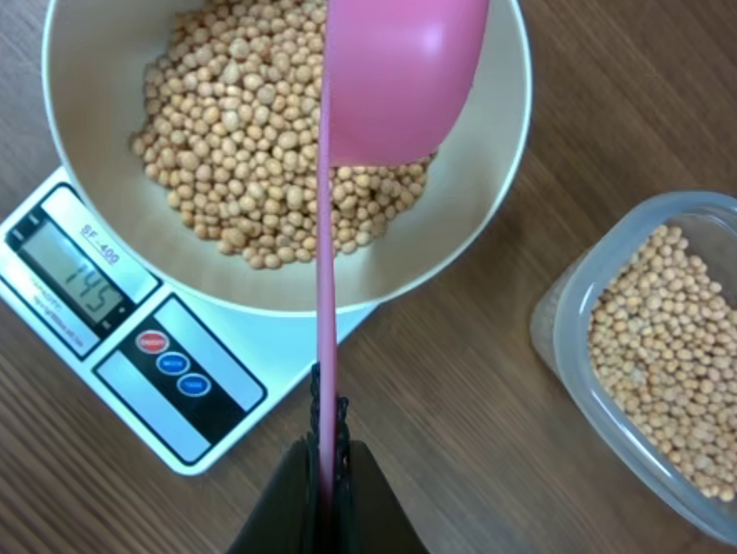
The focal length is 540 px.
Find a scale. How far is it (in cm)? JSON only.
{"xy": [189, 362], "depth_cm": 25.9}
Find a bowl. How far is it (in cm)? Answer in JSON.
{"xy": [114, 5], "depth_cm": 19.8}
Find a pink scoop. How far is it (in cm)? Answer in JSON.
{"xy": [407, 14], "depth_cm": 11.3}
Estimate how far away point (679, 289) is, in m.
0.281
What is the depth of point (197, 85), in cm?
22.8
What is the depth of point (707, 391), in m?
0.287
